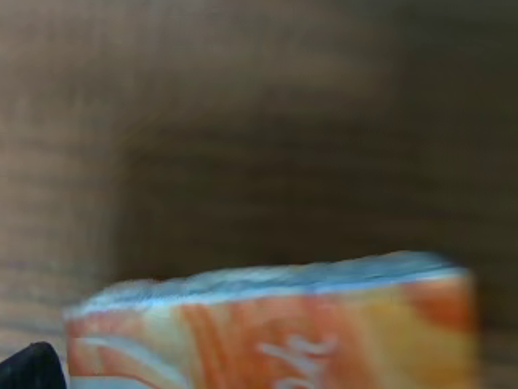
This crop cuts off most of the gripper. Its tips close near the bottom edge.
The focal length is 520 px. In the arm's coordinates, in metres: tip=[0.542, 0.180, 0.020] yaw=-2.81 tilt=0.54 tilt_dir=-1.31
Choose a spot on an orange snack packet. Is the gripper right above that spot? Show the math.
Orange snack packet: at (262, 372)
Where the gripper would land: (308, 379)
Error right in the picture ≈ -0.009 m
Error up in the picture ≈ 0.003 m
Picture right, in the arm's axes = (cos(yaw), sin(yaw)) = (cos(-2.81), sin(-2.81)) = (-0.946, -0.326)
Picture up, in the arm's axes = (-sin(yaw), cos(yaw)) = (0.326, -0.946)
Move = error right × picture right + error up × picture up = -0.009 × (-0.946, -0.326) + 0.003 × (0.326, -0.946) = (0.009, 0.000) m
Goal = tip + move = (0.542, 0.180) + (0.009, 0.000) = (0.551, 0.180) m
Length of the move = √(0.009² + 0.000²) = 0.009 m
Lined up (within 0.02 m)? 0.009 < 0.02, so yes
